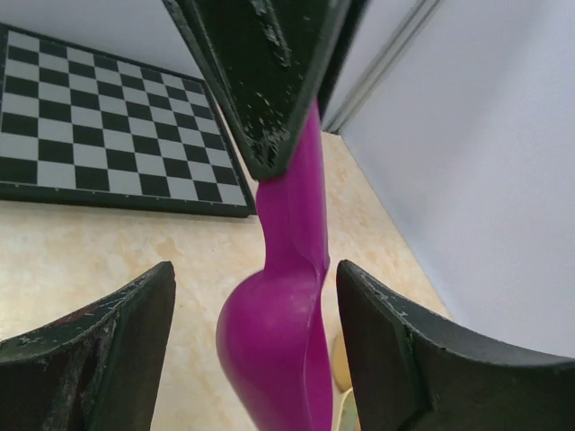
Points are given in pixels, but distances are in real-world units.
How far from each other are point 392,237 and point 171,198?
1.384 ft

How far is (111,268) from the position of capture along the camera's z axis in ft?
1.263

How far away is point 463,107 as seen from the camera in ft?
2.260

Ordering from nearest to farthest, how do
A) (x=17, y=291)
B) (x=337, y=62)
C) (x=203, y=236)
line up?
(x=337, y=62) < (x=17, y=291) < (x=203, y=236)

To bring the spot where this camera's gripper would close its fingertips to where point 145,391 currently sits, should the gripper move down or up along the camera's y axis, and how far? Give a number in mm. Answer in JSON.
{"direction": "down", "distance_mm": 29}

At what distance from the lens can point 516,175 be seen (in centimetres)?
61.5

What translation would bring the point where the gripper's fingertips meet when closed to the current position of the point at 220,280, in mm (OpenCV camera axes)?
(-66, 54, 300)

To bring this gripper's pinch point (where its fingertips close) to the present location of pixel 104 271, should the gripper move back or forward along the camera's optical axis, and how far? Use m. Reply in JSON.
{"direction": "forward", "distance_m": 0.231}

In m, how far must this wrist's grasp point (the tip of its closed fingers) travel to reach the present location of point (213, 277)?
0.311

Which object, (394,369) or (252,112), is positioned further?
(252,112)

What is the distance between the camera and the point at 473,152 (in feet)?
2.199

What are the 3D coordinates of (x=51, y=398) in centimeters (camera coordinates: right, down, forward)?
(-3.8, 2.9, 6.0)

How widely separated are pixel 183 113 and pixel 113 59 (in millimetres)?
140

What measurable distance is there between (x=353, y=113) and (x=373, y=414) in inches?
33.12

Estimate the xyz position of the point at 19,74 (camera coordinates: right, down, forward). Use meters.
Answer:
(-0.333, -0.175, 0.461)

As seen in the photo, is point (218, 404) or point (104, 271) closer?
point (218, 404)

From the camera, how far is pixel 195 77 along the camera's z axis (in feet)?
2.261

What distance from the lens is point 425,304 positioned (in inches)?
24.93

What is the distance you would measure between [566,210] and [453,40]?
0.354 metres

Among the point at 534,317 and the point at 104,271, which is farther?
the point at 534,317

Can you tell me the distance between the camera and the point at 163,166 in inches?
19.29

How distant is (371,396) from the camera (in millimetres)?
107

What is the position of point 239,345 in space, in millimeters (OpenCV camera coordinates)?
(-17, 46, 136)

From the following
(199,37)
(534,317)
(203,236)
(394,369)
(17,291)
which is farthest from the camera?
(534,317)

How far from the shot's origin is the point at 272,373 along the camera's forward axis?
0.133m

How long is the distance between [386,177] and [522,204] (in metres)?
0.260
